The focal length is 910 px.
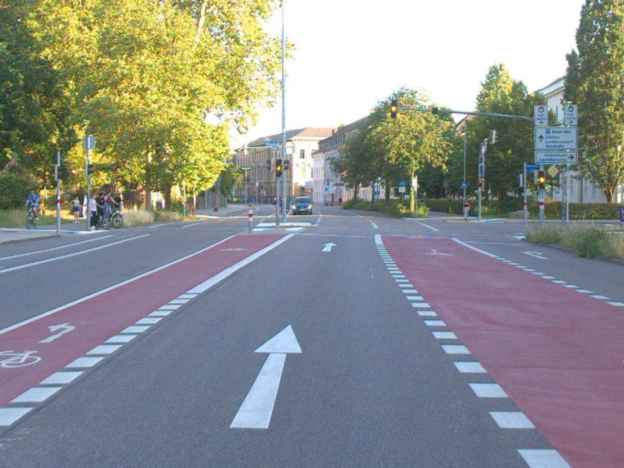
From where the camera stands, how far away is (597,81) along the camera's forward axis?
71.2m

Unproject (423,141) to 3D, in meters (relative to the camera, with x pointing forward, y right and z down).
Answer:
(73.75, 9.12, -7.21)

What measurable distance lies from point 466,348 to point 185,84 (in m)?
53.3

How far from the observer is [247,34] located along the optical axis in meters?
69.4

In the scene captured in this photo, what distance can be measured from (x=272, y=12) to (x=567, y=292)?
60.7 m

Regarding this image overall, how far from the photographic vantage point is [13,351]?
29.4ft

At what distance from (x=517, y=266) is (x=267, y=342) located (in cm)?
1249

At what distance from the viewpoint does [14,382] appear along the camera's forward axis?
7.43 m

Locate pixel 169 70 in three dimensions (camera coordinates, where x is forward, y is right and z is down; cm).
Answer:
(7043, -1095, -1205)

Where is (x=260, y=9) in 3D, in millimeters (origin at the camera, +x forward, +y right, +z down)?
(72162, -4067, -17050)

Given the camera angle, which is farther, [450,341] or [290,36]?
[290,36]

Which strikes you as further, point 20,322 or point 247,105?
point 247,105

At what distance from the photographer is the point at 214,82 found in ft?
229

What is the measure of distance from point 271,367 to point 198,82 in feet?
175

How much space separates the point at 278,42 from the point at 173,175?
1448 cm

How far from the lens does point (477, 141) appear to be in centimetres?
7879

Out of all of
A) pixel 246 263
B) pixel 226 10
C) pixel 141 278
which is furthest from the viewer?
pixel 226 10

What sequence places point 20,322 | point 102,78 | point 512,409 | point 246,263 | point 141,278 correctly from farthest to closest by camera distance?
1. point 102,78
2. point 246,263
3. point 141,278
4. point 20,322
5. point 512,409

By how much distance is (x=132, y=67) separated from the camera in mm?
57701

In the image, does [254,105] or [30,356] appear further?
[254,105]

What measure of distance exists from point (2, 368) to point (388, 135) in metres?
67.3

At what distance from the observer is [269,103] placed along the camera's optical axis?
247ft

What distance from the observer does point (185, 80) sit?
60.6m
